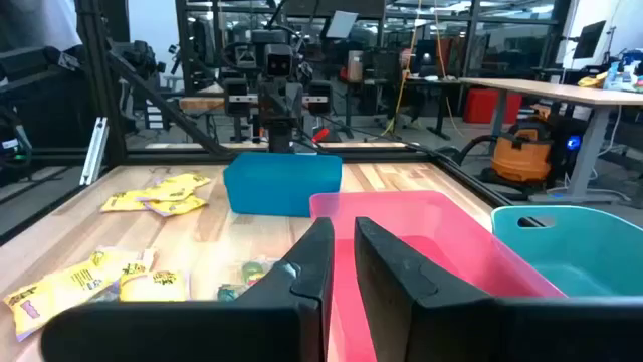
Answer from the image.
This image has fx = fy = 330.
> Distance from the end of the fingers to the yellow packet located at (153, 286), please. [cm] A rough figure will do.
30 cm away.
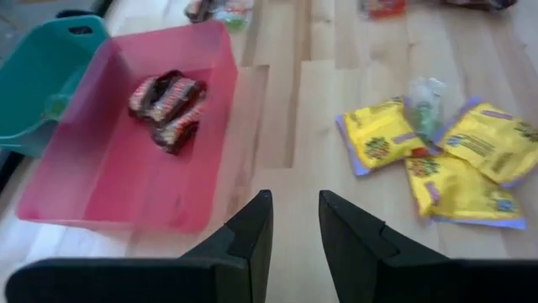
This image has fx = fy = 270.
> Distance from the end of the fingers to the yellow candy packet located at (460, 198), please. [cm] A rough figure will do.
19 cm away.
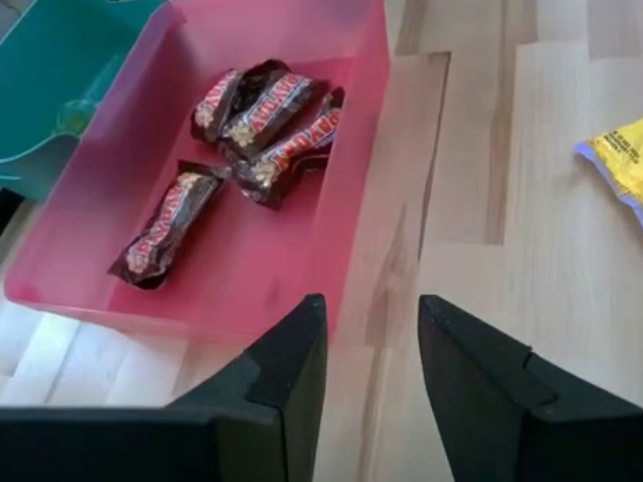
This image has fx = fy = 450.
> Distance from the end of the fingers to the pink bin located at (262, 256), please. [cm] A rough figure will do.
19 cm away.
